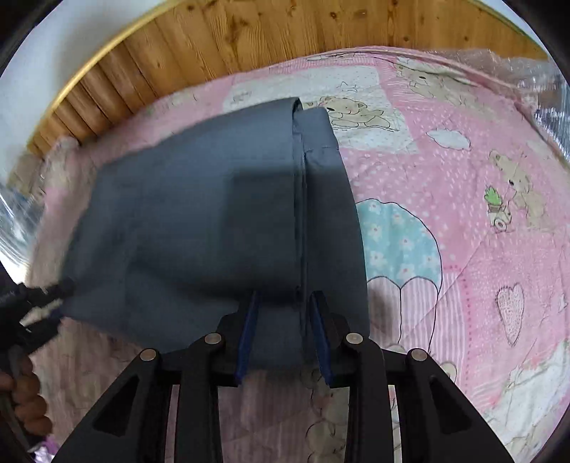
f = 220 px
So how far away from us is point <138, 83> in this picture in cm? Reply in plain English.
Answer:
29.9 centimetres, roughly.
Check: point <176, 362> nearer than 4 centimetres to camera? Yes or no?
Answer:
No
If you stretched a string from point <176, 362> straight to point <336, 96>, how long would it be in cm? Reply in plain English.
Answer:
~32.0 centimetres
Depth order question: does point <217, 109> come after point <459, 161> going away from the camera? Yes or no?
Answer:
Yes
